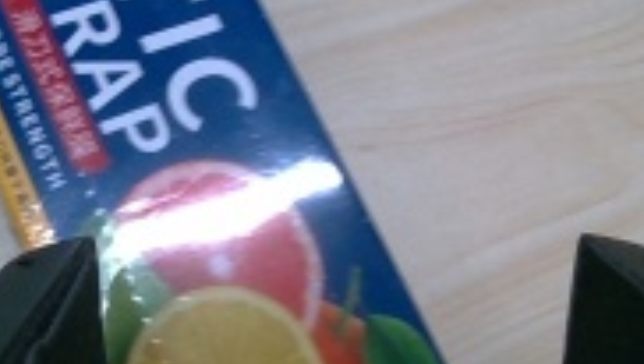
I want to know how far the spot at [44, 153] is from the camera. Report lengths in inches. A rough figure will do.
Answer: 4in
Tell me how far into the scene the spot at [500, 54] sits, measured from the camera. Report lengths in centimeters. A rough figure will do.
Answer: 20cm
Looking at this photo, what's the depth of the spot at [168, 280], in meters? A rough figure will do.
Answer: 0.11m
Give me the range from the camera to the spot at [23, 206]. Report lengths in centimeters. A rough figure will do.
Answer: 11cm
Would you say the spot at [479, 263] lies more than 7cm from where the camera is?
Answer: yes
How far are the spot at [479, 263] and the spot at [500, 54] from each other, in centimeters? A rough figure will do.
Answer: 6cm
